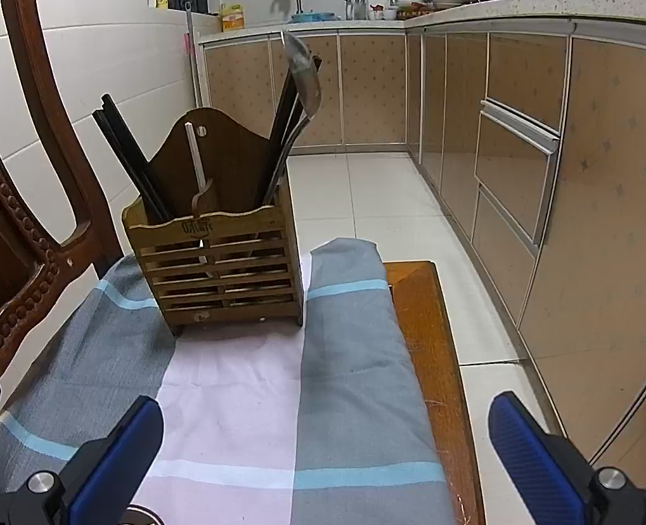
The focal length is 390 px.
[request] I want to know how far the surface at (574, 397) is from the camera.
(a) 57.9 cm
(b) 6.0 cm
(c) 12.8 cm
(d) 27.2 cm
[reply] a
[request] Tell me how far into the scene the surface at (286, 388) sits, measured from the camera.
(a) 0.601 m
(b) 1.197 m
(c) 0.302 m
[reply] c
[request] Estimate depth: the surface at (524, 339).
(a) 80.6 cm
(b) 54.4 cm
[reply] a
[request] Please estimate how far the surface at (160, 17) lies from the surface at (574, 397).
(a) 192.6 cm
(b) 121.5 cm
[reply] a
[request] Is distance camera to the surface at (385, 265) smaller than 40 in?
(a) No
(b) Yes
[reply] b
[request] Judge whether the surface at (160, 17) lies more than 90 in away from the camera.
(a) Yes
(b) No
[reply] b
